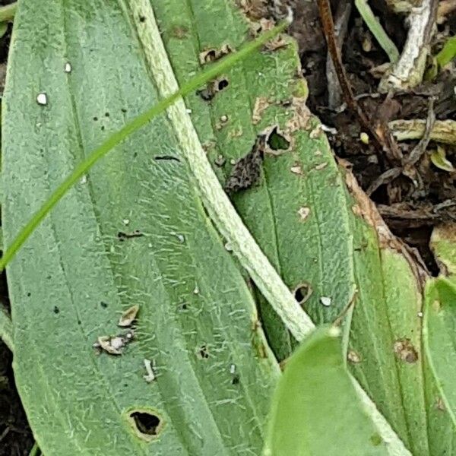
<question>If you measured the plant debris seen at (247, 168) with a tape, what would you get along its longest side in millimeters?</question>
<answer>about 12 millimeters</answer>
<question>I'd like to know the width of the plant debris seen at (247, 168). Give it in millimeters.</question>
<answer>about 5 millimeters</answer>
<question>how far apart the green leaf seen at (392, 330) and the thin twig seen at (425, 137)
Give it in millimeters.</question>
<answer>about 41 millimeters</answer>
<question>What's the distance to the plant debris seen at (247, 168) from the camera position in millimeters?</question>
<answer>about 227 millimeters</answer>
